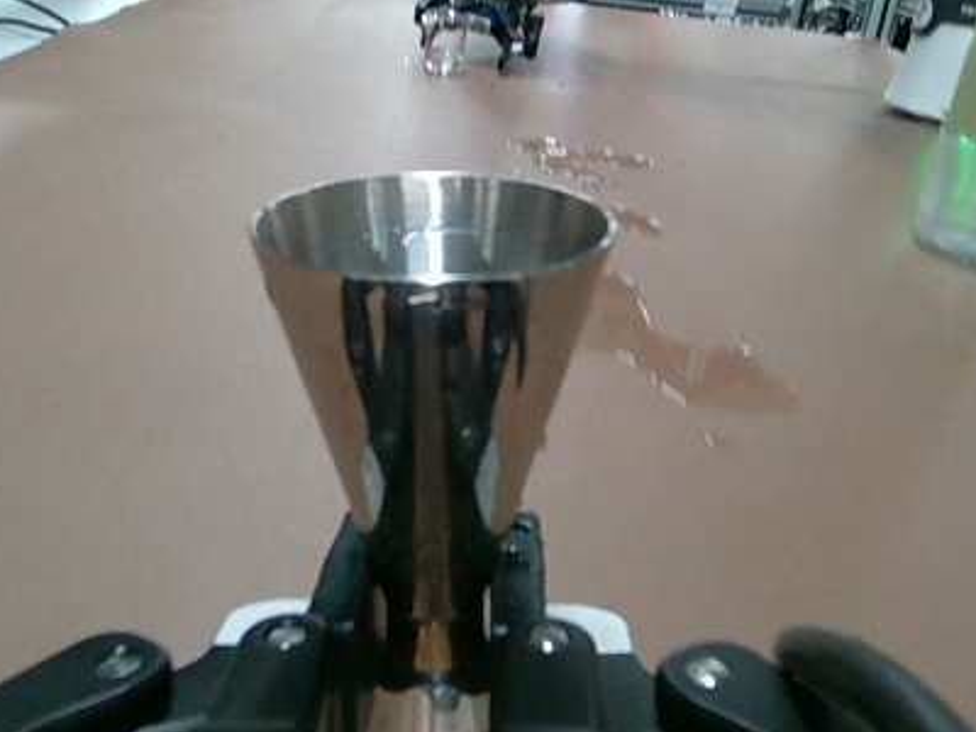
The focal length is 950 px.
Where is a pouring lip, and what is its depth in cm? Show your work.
Position in the image: (259, 237)
Edge pixels: (247, 229), (618, 229)
Apparent span = 618 - 247 = 371 px
Real span ≈ 4.5 cm
Distance = focal length × real span / apparent span = 950 × 4.5 / 371 = 11.5 cm
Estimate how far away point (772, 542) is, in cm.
34.8
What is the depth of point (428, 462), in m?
0.109
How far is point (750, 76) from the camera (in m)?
1.241
